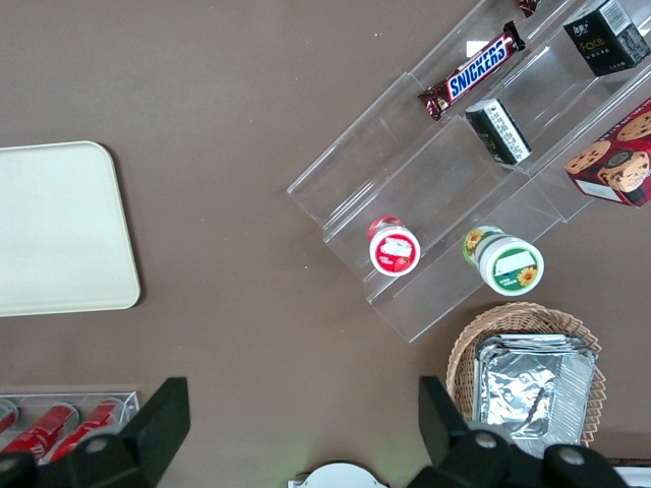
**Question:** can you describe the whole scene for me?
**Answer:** a brownish table holds a clear tiered rack with snacks, small dark boxes and two white-lidded tubs. there's a pale empty tray on the left, a wicker basket with a foil-wrapped item on the right, and red cans in a clear bin at the lower left. dark gripper fingers poke in from the bottom edge.

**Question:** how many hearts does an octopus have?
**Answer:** three

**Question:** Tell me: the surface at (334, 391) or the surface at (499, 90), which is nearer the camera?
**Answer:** The surface at (499, 90).

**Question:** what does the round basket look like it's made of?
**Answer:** it looks like woven wicker.

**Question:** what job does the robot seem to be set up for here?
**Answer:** sorting or picking up groceries

